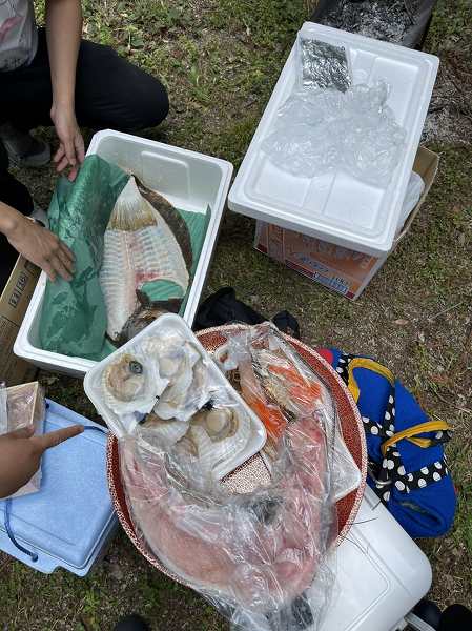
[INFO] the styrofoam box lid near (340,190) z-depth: 57.1 in
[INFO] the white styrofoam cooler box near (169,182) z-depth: 70.2 in
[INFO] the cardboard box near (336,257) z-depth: 64.5 in
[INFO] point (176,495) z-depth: 51.0 in
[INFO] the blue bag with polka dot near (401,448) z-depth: 59.2 in
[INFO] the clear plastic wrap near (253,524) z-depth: 50.5 in
